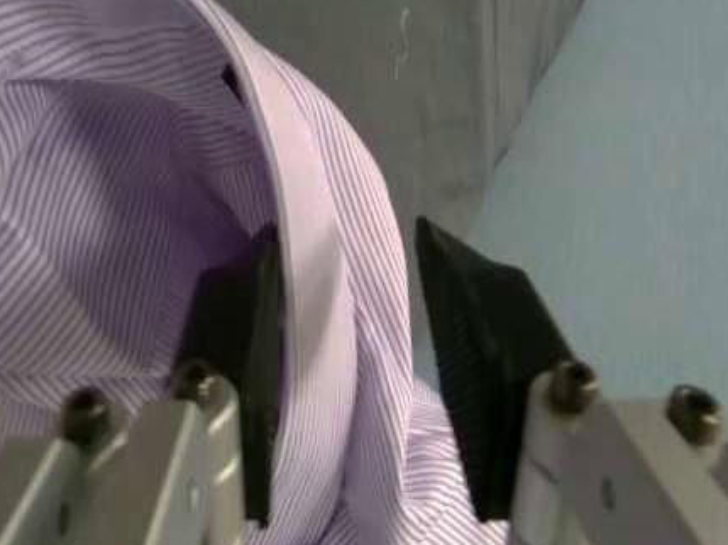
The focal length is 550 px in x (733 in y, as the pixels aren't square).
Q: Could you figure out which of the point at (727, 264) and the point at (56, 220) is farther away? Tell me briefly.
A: The more distant is the point at (727, 264).
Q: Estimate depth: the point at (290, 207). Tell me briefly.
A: Its depth is about 132mm.
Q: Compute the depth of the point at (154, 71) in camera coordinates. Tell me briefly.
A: Roughly 141mm from the viewpoint.
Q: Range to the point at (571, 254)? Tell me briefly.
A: Depth: 623mm.
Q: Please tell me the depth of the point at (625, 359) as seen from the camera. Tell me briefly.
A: It's 553mm away.
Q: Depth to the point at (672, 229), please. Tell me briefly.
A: Approximately 617mm.
